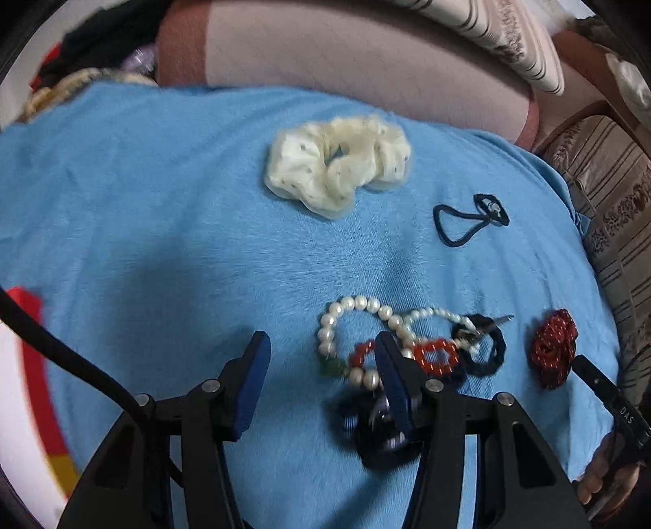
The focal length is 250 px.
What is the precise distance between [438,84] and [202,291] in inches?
15.38

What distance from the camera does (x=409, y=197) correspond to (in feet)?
0.667

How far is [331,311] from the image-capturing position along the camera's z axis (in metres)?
0.145

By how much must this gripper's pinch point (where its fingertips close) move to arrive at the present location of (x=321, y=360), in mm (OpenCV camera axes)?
(-1, 14, 2)

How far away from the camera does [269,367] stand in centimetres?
12.4

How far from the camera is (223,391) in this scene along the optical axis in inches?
2.83

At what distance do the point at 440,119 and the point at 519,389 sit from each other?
369mm

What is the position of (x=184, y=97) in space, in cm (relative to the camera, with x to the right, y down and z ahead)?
(-17.9, -22.5, 22.5)

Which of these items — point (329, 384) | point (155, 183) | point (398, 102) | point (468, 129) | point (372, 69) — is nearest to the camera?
point (329, 384)

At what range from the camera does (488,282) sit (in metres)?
0.183

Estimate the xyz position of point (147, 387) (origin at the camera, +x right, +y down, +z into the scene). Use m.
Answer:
(-0.096, 0.062, 0.100)

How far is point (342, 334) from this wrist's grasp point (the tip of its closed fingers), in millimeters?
16

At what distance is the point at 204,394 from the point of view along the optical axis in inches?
2.70

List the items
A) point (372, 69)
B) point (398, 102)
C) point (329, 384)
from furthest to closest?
point (398, 102) > point (372, 69) > point (329, 384)

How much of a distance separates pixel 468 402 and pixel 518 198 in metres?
0.349

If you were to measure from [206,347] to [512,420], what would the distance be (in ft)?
0.461

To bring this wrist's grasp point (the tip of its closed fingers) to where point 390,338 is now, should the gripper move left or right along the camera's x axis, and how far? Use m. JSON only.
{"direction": "right", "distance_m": 0.030}

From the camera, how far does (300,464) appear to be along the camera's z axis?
0.341ft

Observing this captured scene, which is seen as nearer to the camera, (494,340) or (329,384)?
(329,384)

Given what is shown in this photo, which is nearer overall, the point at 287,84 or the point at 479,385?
the point at 479,385

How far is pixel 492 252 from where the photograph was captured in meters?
0.201

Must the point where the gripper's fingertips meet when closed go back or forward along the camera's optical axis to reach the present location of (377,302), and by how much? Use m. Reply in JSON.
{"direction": "forward", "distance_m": 0.021}

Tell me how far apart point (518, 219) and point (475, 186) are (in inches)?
3.08

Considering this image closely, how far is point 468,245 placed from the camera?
19.7cm

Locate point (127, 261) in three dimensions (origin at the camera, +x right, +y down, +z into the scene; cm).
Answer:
(-12.8, -0.8, 12.6)

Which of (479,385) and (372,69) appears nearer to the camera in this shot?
(479,385)

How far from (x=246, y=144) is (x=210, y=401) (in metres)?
0.202
